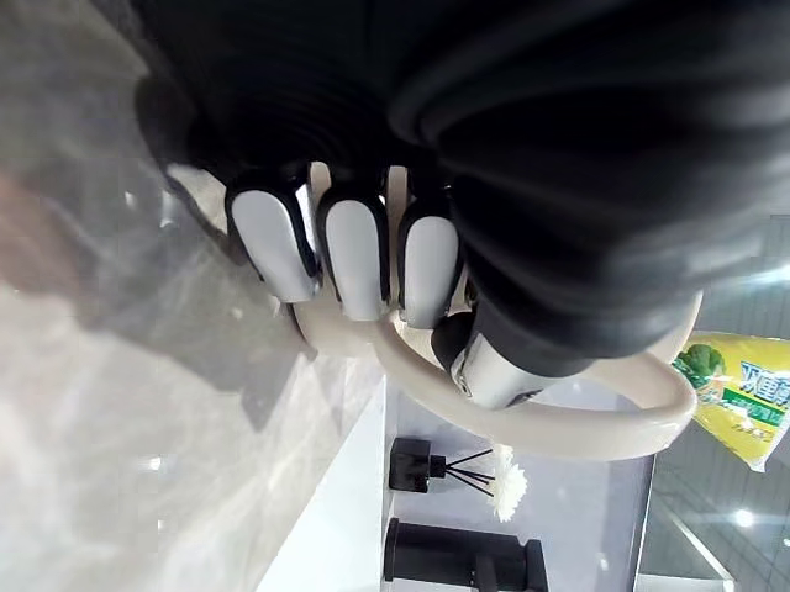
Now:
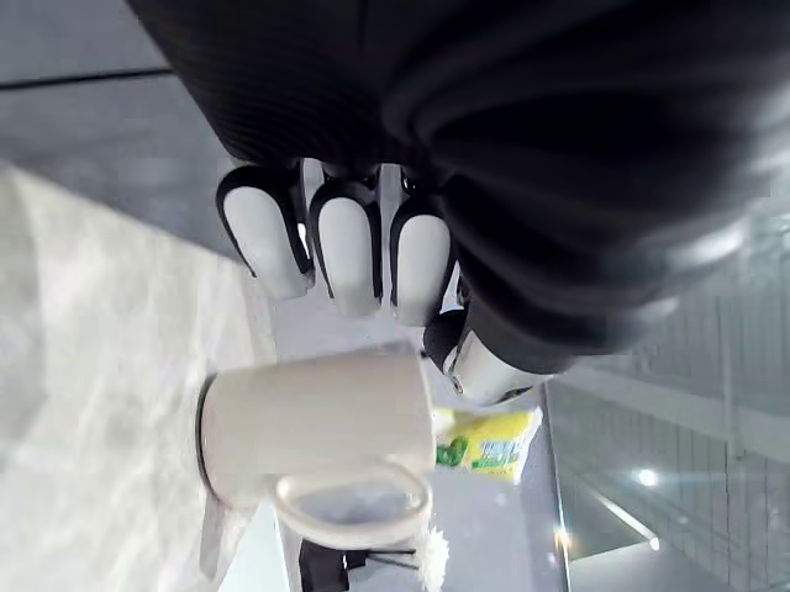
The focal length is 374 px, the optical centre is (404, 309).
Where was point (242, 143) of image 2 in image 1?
on the gripper
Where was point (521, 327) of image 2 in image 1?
on the gripper
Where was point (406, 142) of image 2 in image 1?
on the gripper
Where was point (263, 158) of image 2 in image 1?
on the gripper
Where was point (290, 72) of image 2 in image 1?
on the gripper
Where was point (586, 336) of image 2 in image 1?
on the gripper
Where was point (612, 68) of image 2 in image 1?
on the gripper
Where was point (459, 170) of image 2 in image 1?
on the gripper
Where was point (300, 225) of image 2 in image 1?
on the gripper
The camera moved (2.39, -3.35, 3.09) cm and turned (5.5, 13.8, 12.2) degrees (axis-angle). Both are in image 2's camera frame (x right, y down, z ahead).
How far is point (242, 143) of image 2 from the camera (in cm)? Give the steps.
Match in image 1: it moves with the camera, so can't triangulate
Depth by eye: about 8.2 cm
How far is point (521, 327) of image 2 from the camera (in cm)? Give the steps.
Match in image 1: it moves with the camera, so can't triangulate
Depth by eye: about 6.8 cm
